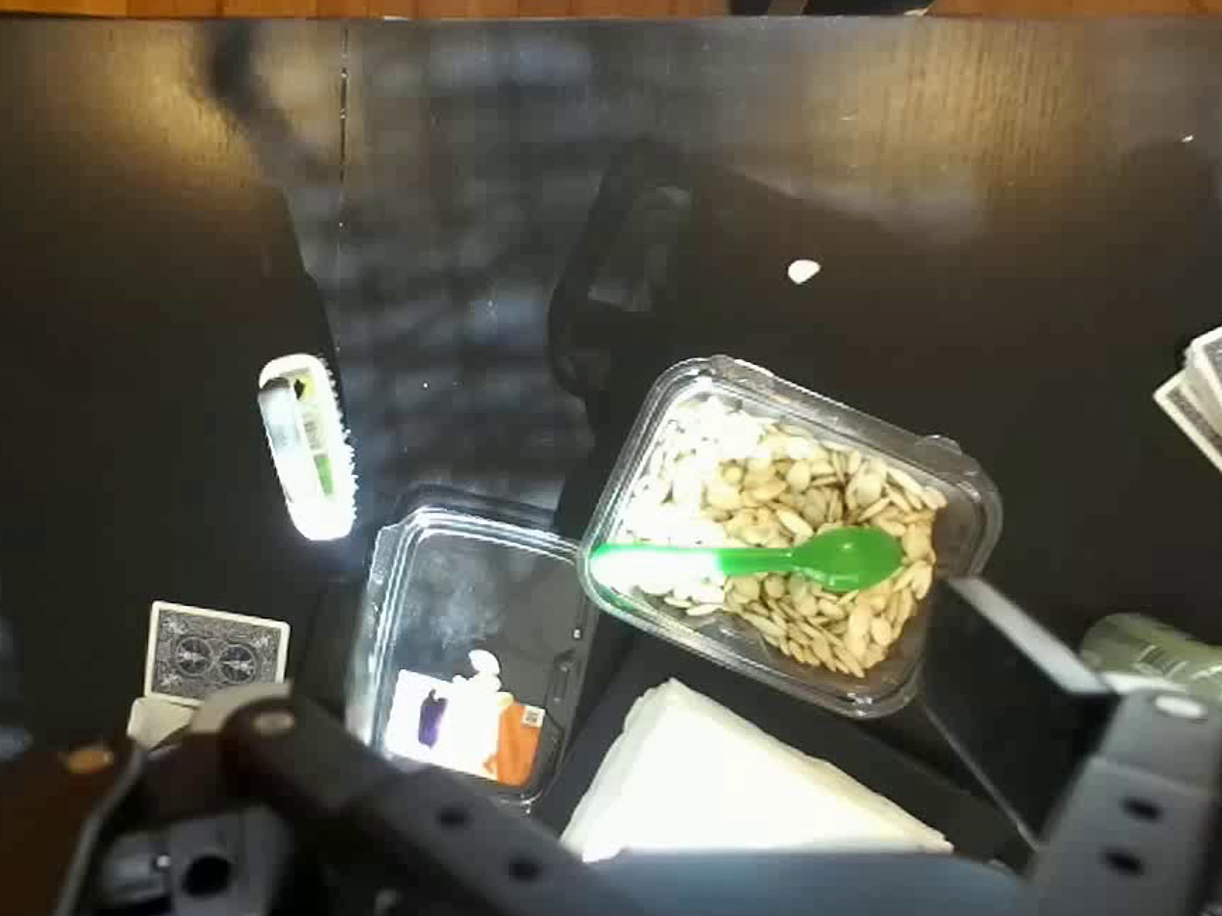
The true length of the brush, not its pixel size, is 10 cm.
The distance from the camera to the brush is 54 cm.
